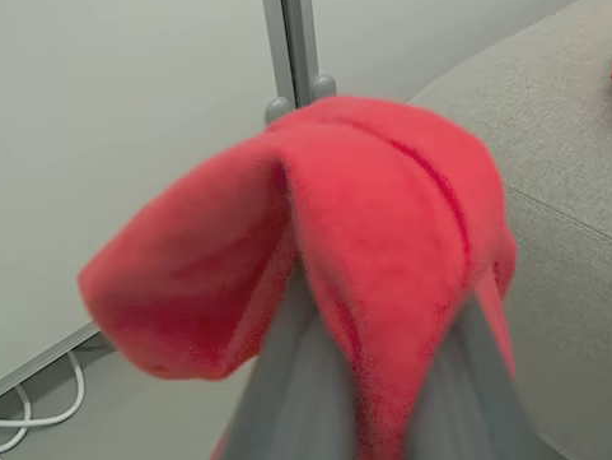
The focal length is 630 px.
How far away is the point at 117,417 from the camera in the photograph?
78.0cm

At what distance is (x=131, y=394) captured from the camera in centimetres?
80.0

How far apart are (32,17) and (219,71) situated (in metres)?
0.215

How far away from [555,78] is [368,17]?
37.8cm

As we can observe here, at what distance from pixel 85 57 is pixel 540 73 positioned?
445 mm

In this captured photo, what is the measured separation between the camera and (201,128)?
756mm

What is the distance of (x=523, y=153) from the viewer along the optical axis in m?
0.480

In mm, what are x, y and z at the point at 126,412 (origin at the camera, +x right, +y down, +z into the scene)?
(-201, 206, 783)

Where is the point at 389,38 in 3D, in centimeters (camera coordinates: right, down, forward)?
(12.6, -28.5, 89.1)

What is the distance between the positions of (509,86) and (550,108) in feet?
0.180

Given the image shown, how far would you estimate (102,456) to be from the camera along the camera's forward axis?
2.446ft

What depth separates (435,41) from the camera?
958mm

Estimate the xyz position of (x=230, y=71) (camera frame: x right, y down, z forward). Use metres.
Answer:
(-0.089, -0.189, 0.742)

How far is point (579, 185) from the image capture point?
442 mm

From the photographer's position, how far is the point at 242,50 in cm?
73.9

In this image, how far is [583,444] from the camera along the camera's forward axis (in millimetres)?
496
